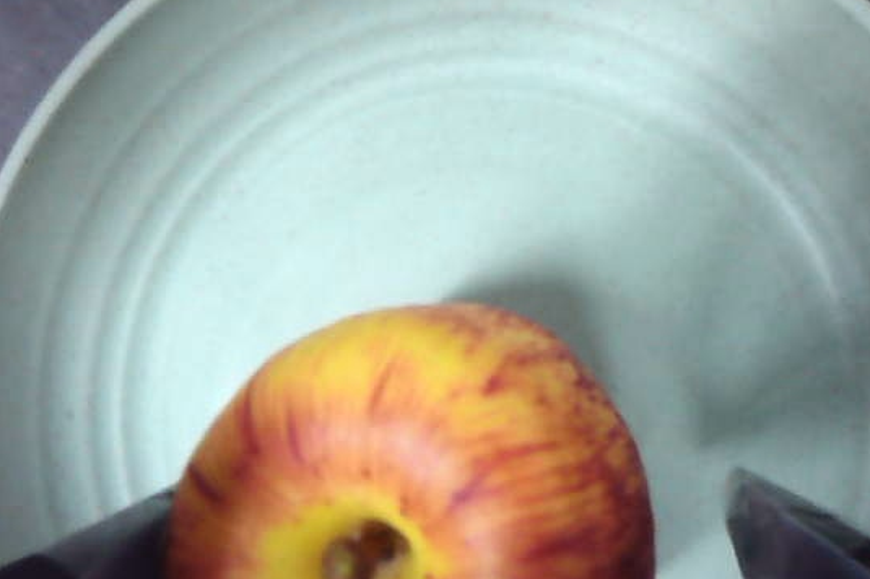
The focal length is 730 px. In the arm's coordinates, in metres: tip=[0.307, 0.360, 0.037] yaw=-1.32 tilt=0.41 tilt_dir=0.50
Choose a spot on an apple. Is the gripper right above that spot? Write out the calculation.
Apple: at (412, 516)
Spot straight below the gripper: (477, 489)
Offset right in the picture ≈ -0.003 m
Offset up in the picture ≈ 0.004 m
Picture right, in the arm's axes = (cos(yaw), sin(yaw)) = (cos(-1.32), sin(-1.32)) = (0.248, -0.969)
Picture up, in the arm's axes = (-sin(yaw), cos(yaw)) = (0.969, 0.248)
Move = offset right × picture right + offset up × picture up = -0.003 × (0.248, -0.969) + 0.004 × (0.969, 0.248) = (0.003, 0.004) m
New position = tip + move = (0.307, 0.360) + (0.003, 0.004) = (0.310, 0.364) m
Length of the move = √(0.003² + 0.004²) = 0.005 m
Lined up (within 0.02 m)? 0.005 < 0.02, so yes
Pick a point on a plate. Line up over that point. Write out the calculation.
Plate: at (698, 163)
Spot straight below the gripper: (477, 489)
Offset right in the picture ≈ 0.041 m
Offset up in the picture ≈ 0.062 m
Picture right, in the arm's axes = (cos(yaw), sin(yaw)) = (cos(-1.32), sin(-1.32)) = (0.248, -0.969)
Picture up, in the arm's axes = (-sin(yaw), cos(yaw)) = (0.969, 0.248)
Move = offset right × picture right + offset up × picture up = 0.041 × (0.248, -0.969) + 0.062 × (0.969, 0.248) = (0.070, -0.024) m
New position = tip + move = (0.307, 0.360) + (0.070, -0.024) = (0.377, 0.336) m
Length of the move = √(0.070² + (-0.024)²) = 0.074 m
Lined up before moving (within 0.02 m)? 0.074 ≥ 0.02, so no
